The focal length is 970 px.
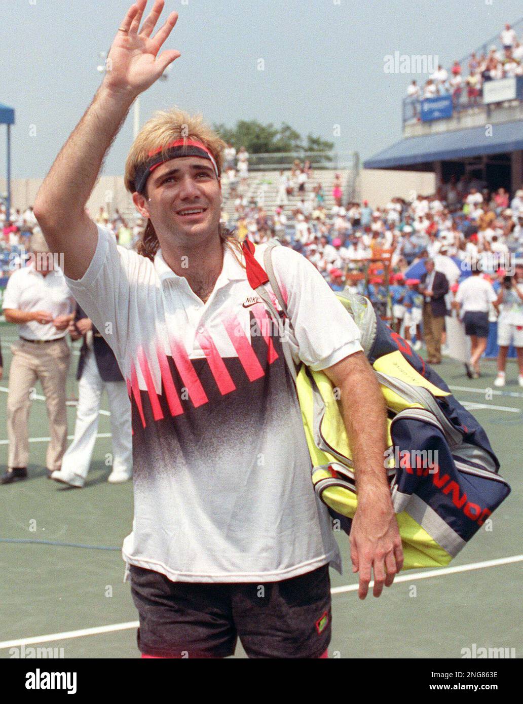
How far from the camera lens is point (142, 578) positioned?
2928mm

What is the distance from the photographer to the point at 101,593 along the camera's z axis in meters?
5.96

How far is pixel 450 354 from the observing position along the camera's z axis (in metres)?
18.1

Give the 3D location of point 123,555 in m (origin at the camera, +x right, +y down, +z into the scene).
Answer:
(-0.44, 0.65, 3.08)

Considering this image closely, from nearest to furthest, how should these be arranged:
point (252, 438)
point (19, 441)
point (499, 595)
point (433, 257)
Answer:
point (252, 438)
point (499, 595)
point (19, 441)
point (433, 257)

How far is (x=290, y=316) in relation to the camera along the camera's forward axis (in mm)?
2811

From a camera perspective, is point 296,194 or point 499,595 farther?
point 296,194

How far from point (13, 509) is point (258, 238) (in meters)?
23.1

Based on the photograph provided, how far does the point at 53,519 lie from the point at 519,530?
363 centimetres

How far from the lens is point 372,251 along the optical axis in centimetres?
2294

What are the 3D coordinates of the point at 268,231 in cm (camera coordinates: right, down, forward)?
(22, -366, 2947)

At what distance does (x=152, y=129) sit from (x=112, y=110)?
0.42 m

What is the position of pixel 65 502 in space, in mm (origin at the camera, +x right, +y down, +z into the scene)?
(-1682, 1291, 8305)

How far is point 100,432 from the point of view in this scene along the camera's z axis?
1198 centimetres

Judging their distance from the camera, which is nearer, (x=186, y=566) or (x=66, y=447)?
(x=186, y=566)

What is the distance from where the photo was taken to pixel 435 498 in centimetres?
269

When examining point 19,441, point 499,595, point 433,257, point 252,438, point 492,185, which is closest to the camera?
point 252,438

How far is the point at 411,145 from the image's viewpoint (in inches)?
1542

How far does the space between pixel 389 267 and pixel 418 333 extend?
1739mm

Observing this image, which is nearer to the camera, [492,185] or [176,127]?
[176,127]

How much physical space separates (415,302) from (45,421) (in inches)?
438

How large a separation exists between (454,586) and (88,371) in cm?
443

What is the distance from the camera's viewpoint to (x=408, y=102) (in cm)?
4069
